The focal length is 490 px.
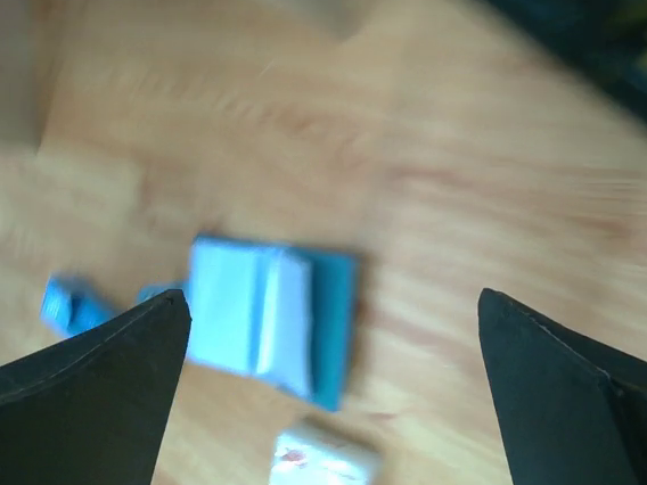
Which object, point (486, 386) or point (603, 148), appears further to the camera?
point (486, 386)

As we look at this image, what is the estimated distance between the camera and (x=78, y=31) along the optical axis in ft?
1.637

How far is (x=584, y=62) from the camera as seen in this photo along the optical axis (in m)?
0.232

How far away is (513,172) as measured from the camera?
286 mm

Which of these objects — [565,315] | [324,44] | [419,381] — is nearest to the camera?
[565,315]

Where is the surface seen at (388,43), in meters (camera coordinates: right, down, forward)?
(0.044, -0.133, 0.326)

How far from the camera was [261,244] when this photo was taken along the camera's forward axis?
38.1 cm

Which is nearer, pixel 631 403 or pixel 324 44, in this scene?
pixel 631 403

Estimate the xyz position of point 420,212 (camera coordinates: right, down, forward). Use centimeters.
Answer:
(6.3, -1.9, 31.5)

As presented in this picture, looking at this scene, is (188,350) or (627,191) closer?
(627,191)

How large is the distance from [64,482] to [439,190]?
0.265m

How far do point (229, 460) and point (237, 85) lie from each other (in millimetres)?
304

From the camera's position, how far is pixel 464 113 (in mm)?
300

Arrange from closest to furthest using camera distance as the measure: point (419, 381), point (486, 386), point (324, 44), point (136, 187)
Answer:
1. point (486, 386)
2. point (419, 381)
3. point (324, 44)
4. point (136, 187)

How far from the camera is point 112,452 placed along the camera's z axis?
0.331ft

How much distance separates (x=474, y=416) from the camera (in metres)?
0.298

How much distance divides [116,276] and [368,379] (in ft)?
0.895

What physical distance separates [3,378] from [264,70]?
0.335 meters

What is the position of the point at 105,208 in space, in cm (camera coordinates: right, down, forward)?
(-21.2, -3.3, 47.8)

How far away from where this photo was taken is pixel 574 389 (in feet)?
0.288

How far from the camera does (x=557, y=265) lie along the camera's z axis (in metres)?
0.274

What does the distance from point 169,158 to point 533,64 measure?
0.987ft

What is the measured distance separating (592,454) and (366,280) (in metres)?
0.254
